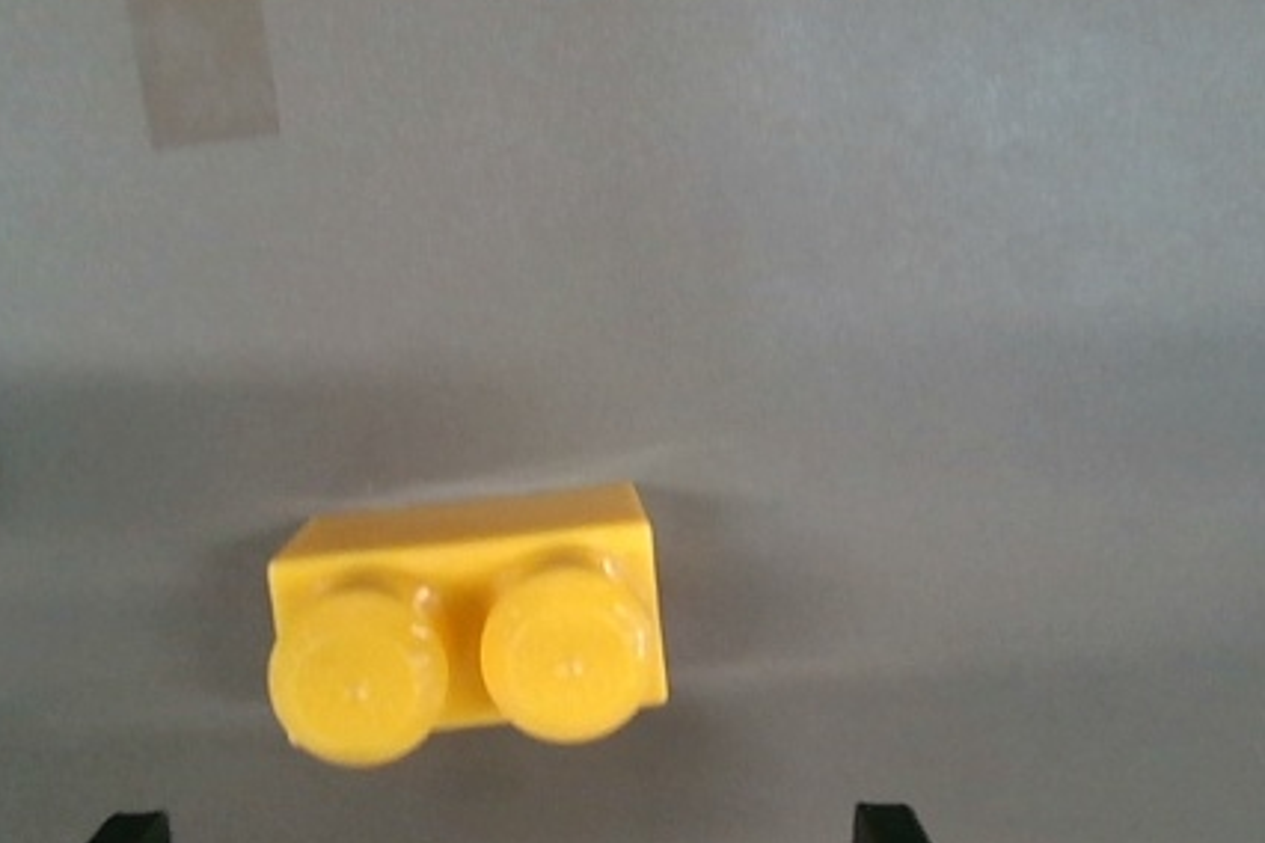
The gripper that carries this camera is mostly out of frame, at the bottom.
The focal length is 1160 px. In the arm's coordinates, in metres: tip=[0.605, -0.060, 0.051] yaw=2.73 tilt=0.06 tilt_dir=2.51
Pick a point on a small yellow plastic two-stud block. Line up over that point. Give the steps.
Small yellow plastic two-stud block: pixel (512, 607)
Where the gripper would land: (519, 683)
Error right in the image ≈ 0.000 m
Error up in the image ≈ 0.028 m
Image right, in the arm's axes = (cos(yaw), sin(yaw)) = (cos(2.73), sin(2.73)) = (-0.916, 0.400)
Image up, in the arm's axes = (-sin(yaw), cos(yaw)) = (-0.400, -0.916)
Move = error right × image right + error up × image up = 0.000 × (-0.916, 0.400) + 0.028 × (-0.400, -0.916) = (-0.011, -0.026) m
New position = tip + move = (0.605, -0.060) + (-0.011, -0.026) = (0.594, -0.086) m
Length of the move = √((-0.011)² + (-0.026)²) = 0.028 m
Lined up before the move (within 0.02 m)? 0.028 ≥ 0.02, so no
